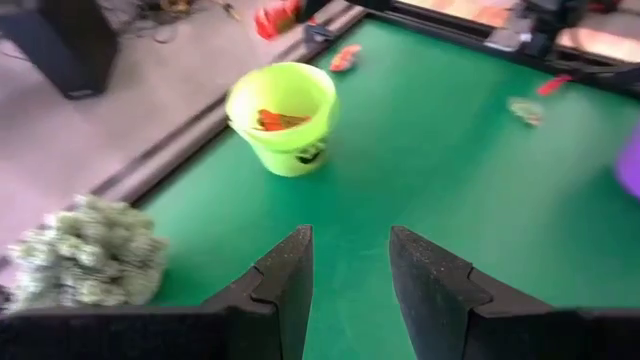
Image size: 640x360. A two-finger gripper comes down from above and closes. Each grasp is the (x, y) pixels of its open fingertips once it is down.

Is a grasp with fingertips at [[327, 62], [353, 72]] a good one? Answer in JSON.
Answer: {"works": true}

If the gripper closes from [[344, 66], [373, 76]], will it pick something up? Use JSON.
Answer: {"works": false, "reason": "finger_hits_object"}

